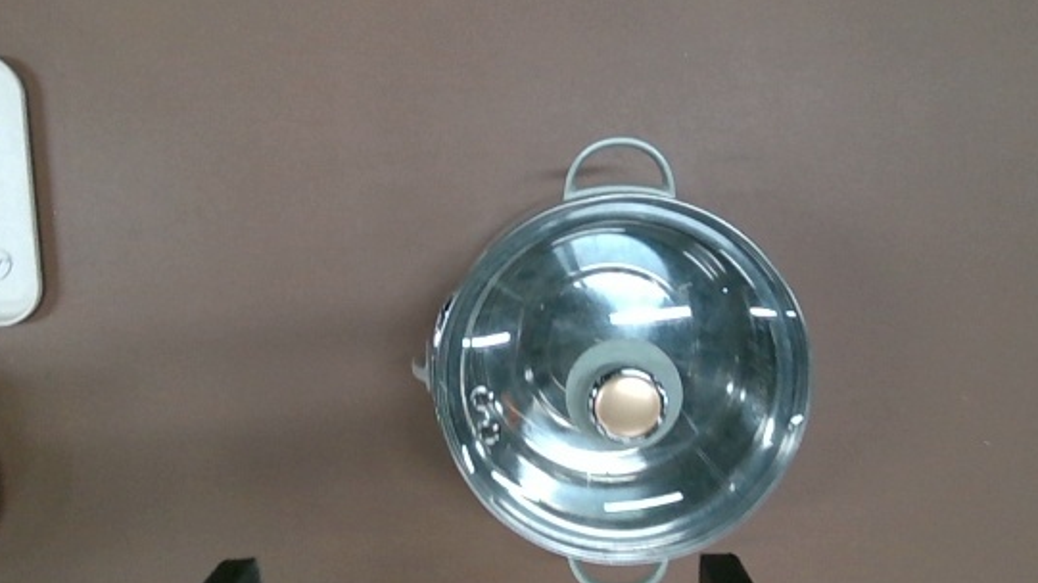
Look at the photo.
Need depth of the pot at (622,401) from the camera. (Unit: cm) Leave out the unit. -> 42.3
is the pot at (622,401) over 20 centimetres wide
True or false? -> true
